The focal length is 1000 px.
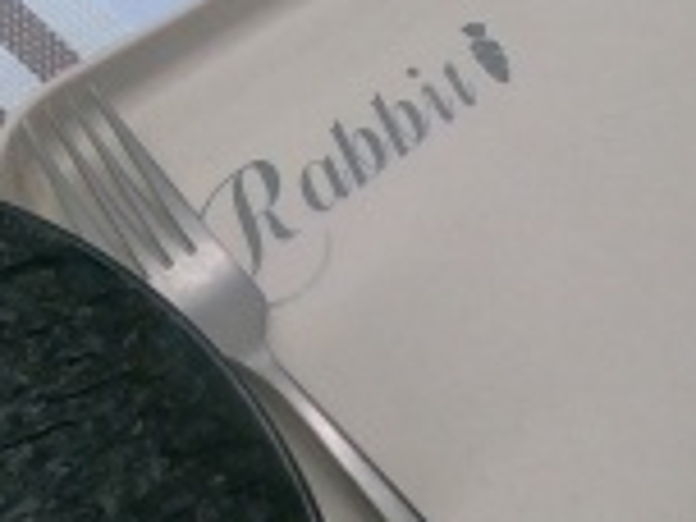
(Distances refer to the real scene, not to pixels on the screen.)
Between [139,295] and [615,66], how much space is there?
0.453ft

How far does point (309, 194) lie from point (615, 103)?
82 mm

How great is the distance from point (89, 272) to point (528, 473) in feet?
0.30

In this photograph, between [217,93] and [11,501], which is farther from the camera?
[217,93]

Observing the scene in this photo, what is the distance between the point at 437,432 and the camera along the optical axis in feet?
0.64

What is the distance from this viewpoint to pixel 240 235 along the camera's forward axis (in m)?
0.22

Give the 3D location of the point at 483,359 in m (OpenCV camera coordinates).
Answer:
(0.028, 0.021, 0.205)

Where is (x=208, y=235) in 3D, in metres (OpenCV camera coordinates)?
(-0.029, -0.005, 0.212)

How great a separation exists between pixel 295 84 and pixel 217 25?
0.02m

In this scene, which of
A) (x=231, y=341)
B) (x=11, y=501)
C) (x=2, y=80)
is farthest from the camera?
(x=2, y=80)

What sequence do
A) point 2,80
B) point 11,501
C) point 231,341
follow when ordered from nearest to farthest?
1. point 11,501
2. point 231,341
3. point 2,80

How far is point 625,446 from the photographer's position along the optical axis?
19.7 cm

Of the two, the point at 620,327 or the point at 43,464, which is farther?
the point at 620,327

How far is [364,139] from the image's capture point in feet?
0.76

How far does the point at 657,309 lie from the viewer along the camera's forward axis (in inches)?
8.47

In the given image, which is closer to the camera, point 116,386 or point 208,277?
point 116,386

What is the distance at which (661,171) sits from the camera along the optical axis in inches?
9.27

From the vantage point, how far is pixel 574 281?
0.713ft

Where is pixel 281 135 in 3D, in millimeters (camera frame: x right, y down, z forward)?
(-15, -28, 231)

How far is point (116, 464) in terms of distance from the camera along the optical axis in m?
0.17

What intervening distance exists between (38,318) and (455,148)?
10.3 centimetres

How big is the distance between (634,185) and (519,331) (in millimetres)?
51

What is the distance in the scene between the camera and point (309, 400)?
0.633 feet
